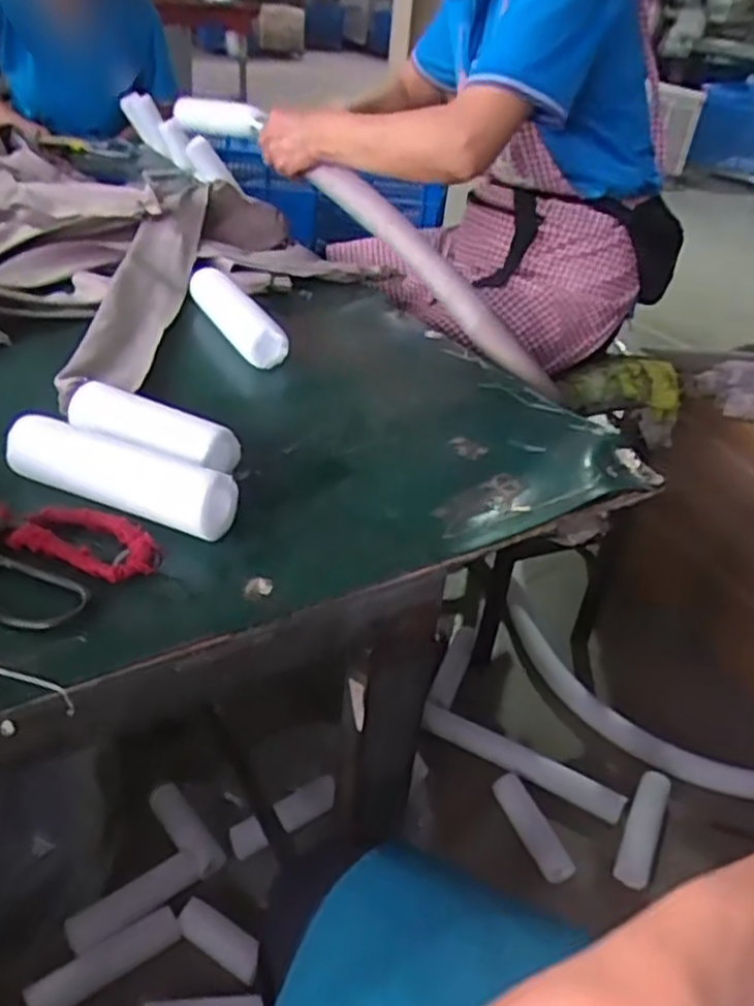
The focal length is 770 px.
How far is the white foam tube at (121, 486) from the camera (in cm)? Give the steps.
Edges: (7, 438), (236, 514)
Actual span ≈ 16.7 cm
Span in the image = √((236 − 7)² + (514 − 438)²) = 241 px
Depth = focal length × actual span ÷ span in the image = 770 × 16.7 ÷ 241 = 53.4 cm
